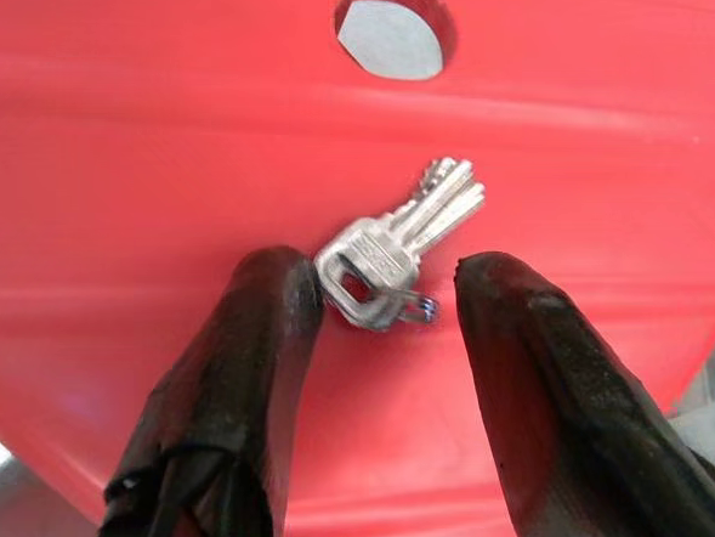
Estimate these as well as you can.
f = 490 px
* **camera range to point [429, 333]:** 111 mm.
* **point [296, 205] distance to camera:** 108 mm.
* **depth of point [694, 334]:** 129 mm.
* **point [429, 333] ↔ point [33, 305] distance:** 80 mm.
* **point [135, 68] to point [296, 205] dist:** 44 mm.
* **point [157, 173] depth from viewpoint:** 102 mm.
